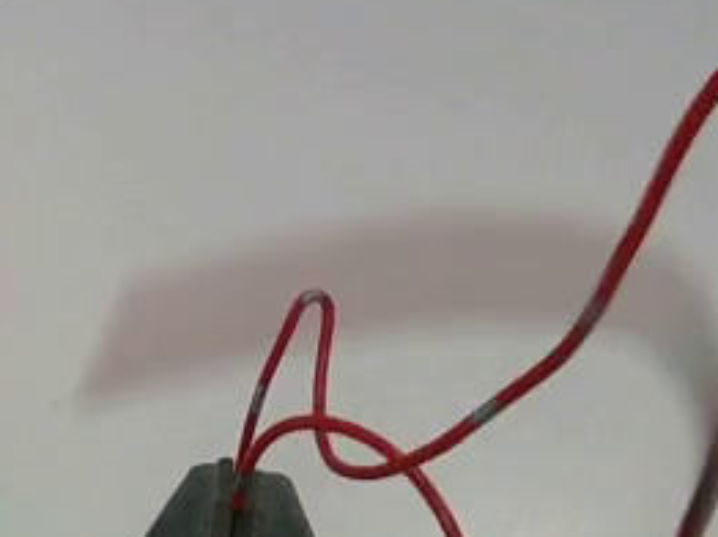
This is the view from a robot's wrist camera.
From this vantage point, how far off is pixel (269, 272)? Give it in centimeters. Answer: approximately 43.0cm
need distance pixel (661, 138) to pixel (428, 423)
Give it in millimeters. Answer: approximately 180mm
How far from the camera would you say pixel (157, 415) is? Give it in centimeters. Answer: approximately 38.5cm
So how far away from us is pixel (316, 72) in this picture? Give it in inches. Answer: approximately 20.4in
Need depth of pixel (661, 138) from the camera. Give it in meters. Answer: approximately 0.475m
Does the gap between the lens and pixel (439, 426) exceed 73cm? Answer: no
